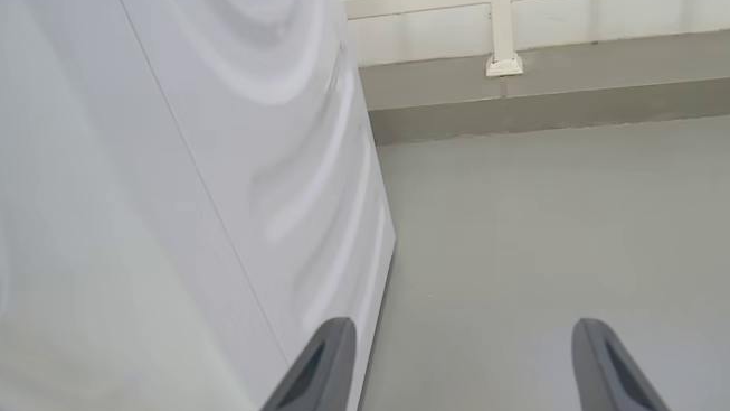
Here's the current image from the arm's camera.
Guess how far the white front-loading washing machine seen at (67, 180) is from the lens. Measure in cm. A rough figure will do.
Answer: About 27 centimetres.
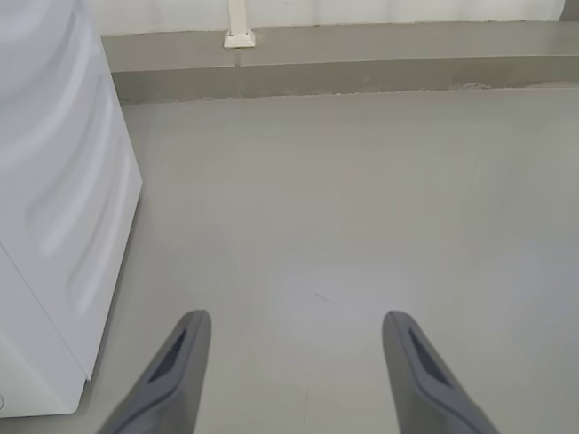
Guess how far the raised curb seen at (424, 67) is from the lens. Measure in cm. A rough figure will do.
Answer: About 93 centimetres.
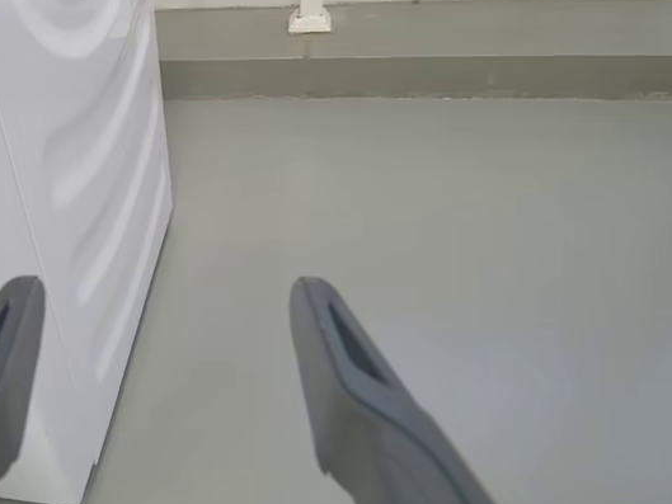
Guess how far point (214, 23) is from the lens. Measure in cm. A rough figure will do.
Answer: About 101 centimetres.
